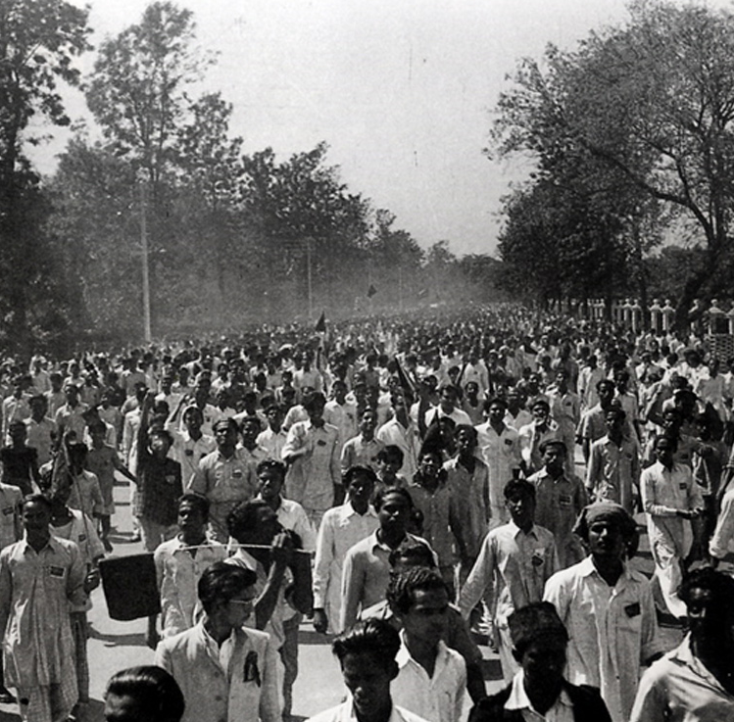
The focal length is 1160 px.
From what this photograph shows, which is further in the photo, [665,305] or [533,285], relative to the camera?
[533,285]

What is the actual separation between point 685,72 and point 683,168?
2527 mm

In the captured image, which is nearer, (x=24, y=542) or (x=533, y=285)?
(x=24, y=542)

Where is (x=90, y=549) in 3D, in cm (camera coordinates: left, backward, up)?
(162, -670, -110)

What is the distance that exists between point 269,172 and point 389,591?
189ft

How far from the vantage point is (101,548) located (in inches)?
272

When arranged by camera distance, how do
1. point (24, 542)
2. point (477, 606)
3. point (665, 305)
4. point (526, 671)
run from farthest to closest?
1. point (665, 305)
2. point (477, 606)
3. point (24, 542)
4. point (526, 671)

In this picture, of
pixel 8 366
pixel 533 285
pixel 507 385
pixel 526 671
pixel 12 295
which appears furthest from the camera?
pixel 533 285

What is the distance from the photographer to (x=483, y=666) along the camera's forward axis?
719 cm

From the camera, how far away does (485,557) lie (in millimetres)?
5990

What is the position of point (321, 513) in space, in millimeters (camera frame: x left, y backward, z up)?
(394, -10067, -1337)

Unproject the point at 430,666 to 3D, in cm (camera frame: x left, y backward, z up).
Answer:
(-22, -397, -106)

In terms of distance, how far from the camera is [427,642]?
13.0 feet

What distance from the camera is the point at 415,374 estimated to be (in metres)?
16.7

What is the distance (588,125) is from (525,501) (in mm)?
24647

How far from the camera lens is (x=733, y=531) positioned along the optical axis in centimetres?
708

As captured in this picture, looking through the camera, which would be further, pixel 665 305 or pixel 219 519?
pixel 665 305

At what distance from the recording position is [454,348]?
22683 mm

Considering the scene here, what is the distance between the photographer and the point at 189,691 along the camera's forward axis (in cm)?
404

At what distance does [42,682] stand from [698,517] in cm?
465

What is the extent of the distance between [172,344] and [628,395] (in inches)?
982

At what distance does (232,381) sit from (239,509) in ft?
32.3

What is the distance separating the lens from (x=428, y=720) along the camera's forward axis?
12.4 feet
